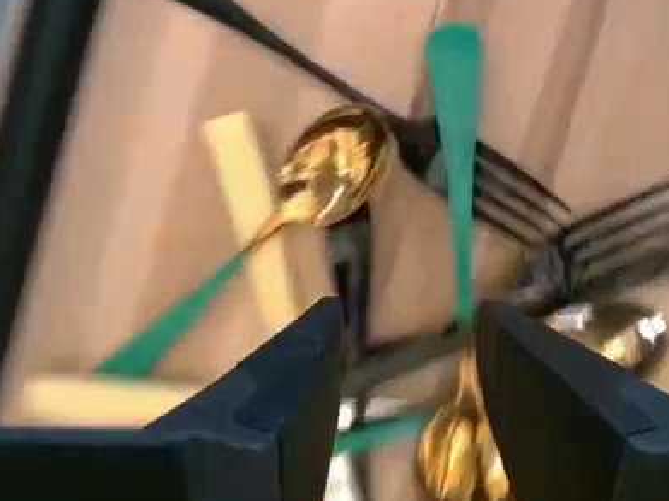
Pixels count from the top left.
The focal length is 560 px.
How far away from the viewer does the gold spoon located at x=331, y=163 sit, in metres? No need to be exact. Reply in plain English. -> About 0.21 m from the camera.
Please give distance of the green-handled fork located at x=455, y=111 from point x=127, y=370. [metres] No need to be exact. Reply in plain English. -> Approximately 0.18 m.
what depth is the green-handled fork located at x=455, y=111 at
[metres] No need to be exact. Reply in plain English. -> Roughly 0.21 m.
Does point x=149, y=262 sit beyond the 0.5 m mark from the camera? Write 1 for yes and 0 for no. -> 0
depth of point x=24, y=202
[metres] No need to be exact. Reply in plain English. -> The depth is 0.25 m.
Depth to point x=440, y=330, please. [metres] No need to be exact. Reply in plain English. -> Looks like 0.22 m.
